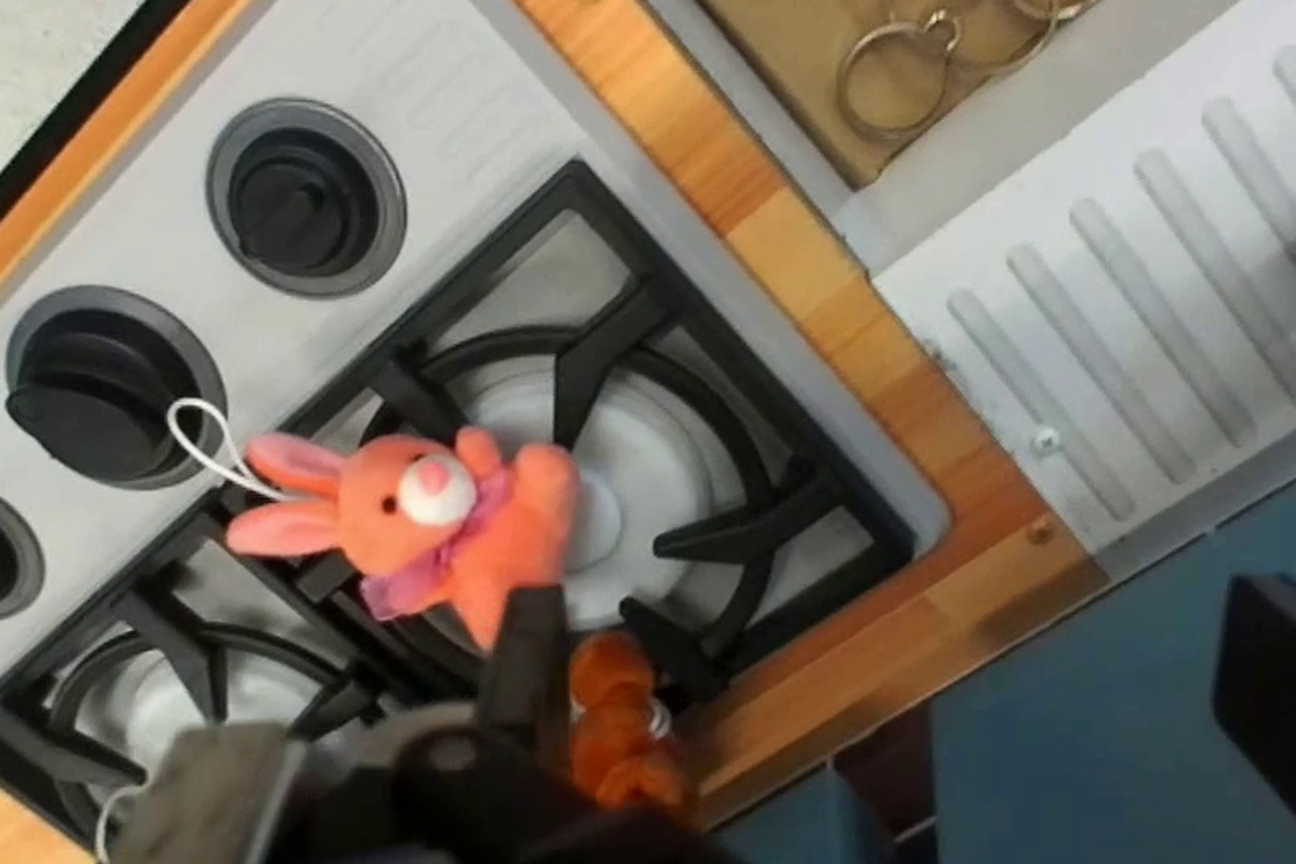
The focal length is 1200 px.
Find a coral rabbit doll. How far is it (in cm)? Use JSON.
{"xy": [442, 521], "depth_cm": 28.5}
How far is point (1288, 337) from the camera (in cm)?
31.4
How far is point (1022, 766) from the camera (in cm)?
27.3
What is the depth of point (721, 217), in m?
0.306
